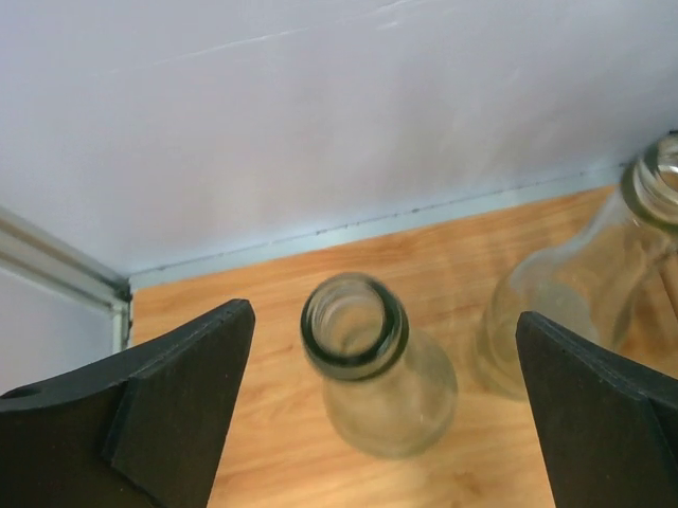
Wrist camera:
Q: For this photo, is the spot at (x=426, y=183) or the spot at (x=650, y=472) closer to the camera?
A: spot at (x=650, y=472)
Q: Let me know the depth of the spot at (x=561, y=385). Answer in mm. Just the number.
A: 104
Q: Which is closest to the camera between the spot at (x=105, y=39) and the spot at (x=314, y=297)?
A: spot at (x=314, y=297)
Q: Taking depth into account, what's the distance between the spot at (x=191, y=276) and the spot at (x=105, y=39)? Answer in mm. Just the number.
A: 278
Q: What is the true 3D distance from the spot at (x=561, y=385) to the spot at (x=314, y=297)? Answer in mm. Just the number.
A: 69
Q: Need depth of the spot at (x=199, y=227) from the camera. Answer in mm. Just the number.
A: 450
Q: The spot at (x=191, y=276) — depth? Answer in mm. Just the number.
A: 496
